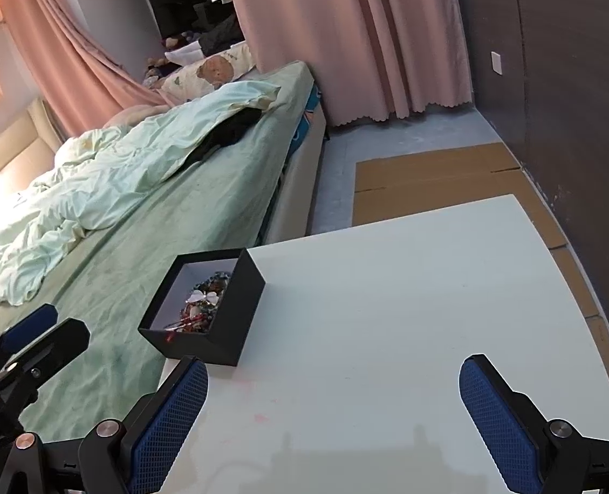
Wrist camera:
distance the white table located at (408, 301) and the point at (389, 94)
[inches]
58.6 in.

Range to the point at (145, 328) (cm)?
32.9 cm.

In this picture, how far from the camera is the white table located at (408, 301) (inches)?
12.0 in.

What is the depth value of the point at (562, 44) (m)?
0.517 m.

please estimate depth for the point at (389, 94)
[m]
1.504 m.

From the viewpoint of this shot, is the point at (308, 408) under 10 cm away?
No.

